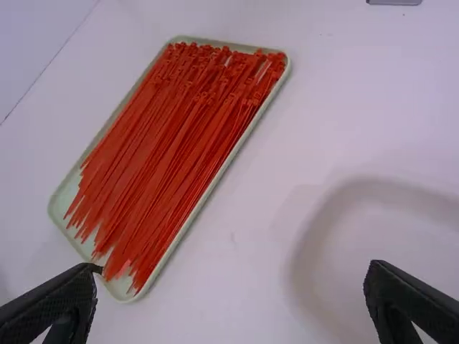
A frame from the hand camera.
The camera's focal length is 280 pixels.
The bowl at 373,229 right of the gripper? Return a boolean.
true

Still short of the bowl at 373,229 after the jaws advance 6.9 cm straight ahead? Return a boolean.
true

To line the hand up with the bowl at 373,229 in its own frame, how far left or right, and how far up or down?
right by 12.5 cm, down by 7.9 cm

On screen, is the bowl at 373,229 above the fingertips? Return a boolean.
true

